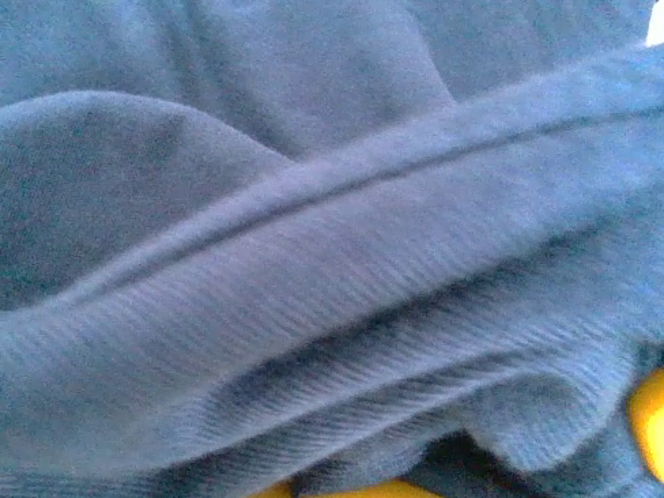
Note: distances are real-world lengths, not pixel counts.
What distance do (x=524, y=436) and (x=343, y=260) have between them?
30 millimetres

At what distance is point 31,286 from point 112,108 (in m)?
0.048

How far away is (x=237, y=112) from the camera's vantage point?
169 mm

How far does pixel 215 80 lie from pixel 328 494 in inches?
5.44

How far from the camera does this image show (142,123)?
13.0 centimetres

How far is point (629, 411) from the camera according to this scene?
63mm

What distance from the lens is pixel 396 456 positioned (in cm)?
6.9

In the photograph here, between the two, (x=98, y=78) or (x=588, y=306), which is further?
(x=98, y=78)

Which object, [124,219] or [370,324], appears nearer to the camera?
[370,324]

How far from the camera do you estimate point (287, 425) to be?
60 millimetres

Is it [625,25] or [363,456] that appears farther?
[625,25]

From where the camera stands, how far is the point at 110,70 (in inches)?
6.39

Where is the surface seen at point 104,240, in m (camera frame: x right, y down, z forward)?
(-0.057, -0.002, 0.130)

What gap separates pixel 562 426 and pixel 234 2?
0.559ft

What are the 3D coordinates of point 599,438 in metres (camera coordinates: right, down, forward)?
(0.031, 0.022, 0.064)

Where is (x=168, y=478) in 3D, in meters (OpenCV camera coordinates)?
(-0.020, 0.027, 0.061)

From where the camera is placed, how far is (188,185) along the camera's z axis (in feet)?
0.432

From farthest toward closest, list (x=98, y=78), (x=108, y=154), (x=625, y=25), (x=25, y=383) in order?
(x=625, y=25) → (x=98, y=78) → (x=108, y=154) → (x=25, y=383)

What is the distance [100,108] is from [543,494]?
0.399 ft

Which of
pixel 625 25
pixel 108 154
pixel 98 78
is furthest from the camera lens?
pixel 625 25

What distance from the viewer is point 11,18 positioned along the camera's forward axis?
16.0 centimetres

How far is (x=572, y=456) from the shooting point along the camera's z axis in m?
0.065
